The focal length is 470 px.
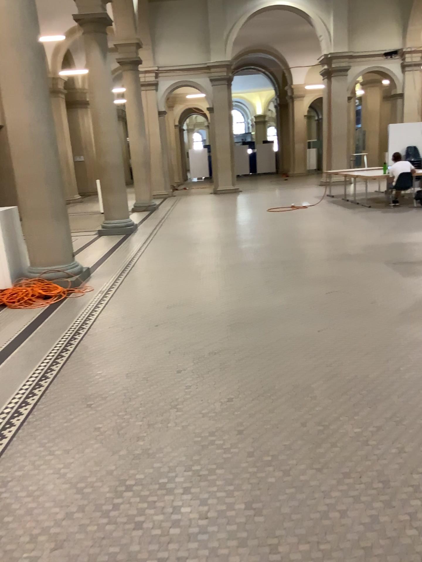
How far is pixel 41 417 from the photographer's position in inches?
113

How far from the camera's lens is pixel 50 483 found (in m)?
2.27

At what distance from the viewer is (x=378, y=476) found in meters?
2.15

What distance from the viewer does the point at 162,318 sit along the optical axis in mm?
4434

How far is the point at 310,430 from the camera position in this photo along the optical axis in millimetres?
2531

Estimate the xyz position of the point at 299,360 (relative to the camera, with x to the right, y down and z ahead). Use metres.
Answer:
(0.65, 0.62, 3.39)

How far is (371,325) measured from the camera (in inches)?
155

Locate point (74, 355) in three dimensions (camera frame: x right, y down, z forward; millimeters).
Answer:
(-1079, 645, 3713)

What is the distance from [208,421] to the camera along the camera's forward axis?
2684 millimetres

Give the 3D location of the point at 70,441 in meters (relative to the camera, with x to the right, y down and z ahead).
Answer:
(-0.78, 0.93, 2.59)

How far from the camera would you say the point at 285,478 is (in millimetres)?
2176

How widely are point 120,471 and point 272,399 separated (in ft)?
3.36

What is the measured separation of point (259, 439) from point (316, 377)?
2.61 feet

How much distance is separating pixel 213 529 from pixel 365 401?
128 centimetres

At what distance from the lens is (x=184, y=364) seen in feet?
11.3

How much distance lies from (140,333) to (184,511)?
7.18ft

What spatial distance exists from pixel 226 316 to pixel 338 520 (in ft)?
8.45

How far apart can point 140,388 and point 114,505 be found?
1065mm
